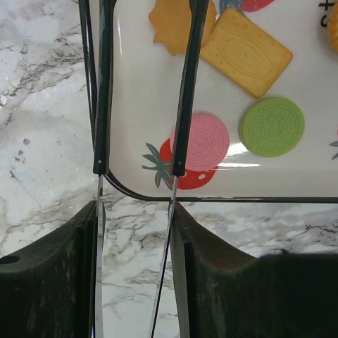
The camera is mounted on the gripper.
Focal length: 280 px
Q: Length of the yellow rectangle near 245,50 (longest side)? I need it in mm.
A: ~54 millimetres
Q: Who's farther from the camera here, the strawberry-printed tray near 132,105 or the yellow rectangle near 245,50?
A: the strawberry-printed tray
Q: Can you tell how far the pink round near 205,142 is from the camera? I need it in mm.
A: ~210 millimetres
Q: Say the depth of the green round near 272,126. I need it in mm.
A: ~199 millimetres
